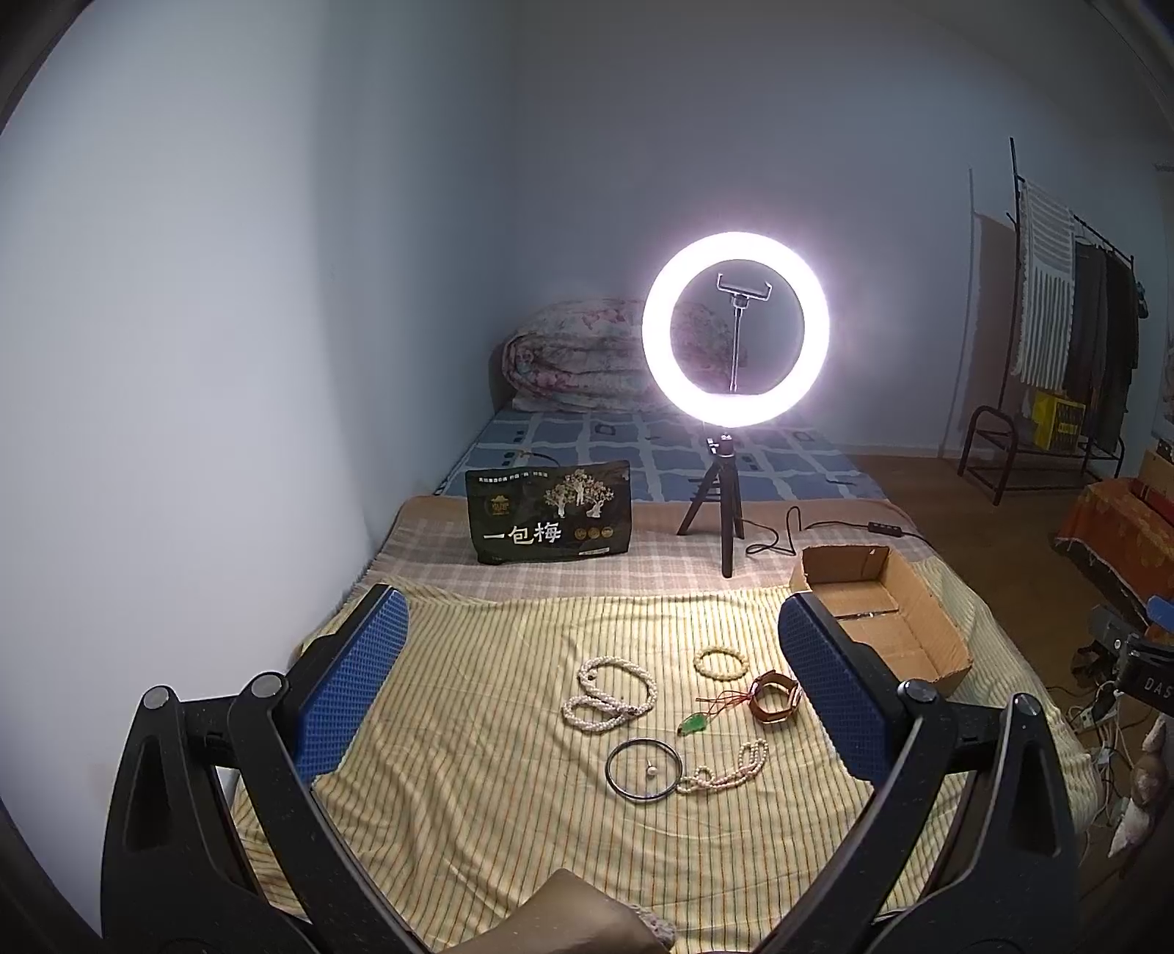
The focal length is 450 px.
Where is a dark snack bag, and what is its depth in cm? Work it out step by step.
Position in the image: (551, 522)
Edges: (467, 518), (631, 508)
Span in pixels = √((631 − 467)² + (518 − 508)²) = 164 px
Real span ≈ 24.1 cm
Depth = focal length × real span / span in pixels = 450 × 24.1 / 164 = 66.1 cm
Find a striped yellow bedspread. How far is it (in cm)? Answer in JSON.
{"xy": [478, 734], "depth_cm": 38.4}
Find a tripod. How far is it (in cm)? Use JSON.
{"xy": [726, 489], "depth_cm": 63.9}
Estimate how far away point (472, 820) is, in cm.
29.5
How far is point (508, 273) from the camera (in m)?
1.499
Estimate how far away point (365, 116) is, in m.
0.487
